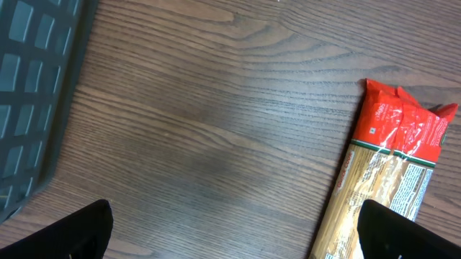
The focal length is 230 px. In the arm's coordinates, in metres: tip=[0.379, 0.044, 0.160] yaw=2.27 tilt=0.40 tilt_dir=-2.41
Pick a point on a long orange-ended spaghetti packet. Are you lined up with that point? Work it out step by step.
Long orange-ended spaghetti packet: at (394, 150)
Where the gripper would land: (232, 151)
Offset right in the image ≈ 0.156 m
Offset up in the image ≈ 0.009 m
Image right, in the arm's axes = (cos(yaw), sin(yaw)) = (cos(2.27), sin(2.27)) = (-0.644, 0.765)
Image up, in the arm's axes = (-sin(yaw), cos(yaw)) = (-0.765, -0.644)
Move = offset right * image right + offset up * image up = 0.156 * (-0.644, 0.765) + 0.009 * (-0.765, -0.644) = (-0.107, 0.114) m
Goal = tip + move = (0.379, 0.044) + (-0.107, 0.114) = (0.272, 0.158) m
Length of the move = sqrt((-0.107)^2 + 0.114^2) = 0.156 m
Lined up (within 0.02 m)? 0.156 >= 0.02, so no
